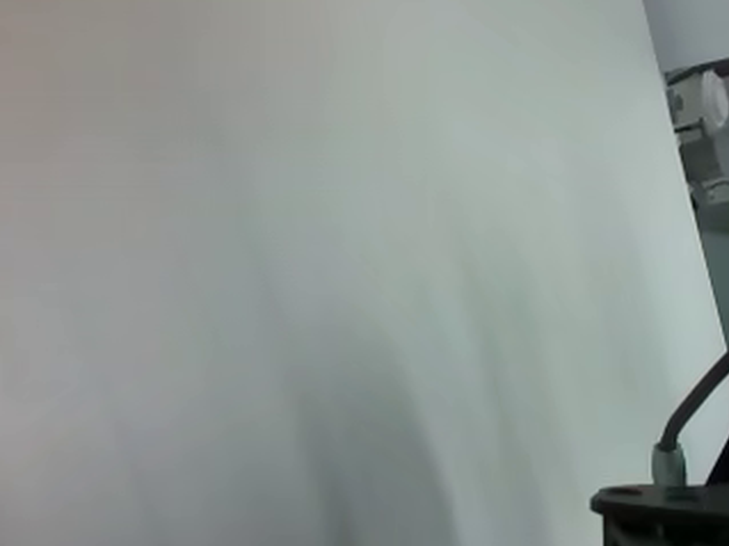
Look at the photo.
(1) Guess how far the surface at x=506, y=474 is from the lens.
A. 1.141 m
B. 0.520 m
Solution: B
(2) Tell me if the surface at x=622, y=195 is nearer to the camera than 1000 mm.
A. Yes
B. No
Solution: A
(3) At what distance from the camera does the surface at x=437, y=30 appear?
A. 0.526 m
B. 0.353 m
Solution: A
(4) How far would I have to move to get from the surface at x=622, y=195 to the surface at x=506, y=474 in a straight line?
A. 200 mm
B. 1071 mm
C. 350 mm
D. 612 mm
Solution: A
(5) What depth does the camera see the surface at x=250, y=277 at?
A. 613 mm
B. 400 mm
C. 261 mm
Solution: B
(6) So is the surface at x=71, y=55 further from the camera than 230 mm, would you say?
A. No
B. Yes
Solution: B
